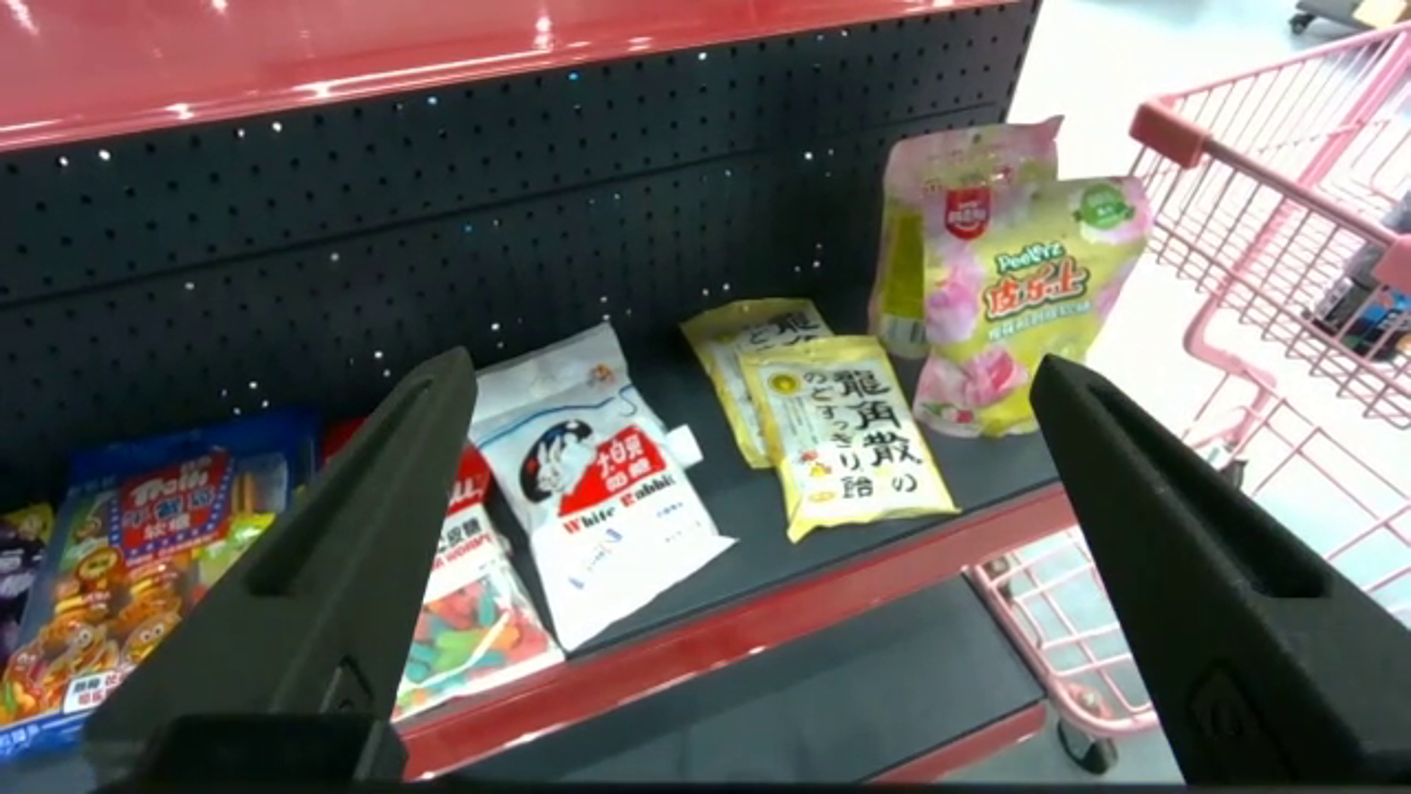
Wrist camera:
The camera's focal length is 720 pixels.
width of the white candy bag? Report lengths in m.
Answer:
0.125
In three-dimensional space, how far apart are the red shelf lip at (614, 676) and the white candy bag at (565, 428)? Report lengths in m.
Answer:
0.179
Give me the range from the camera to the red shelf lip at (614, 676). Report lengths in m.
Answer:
0.484
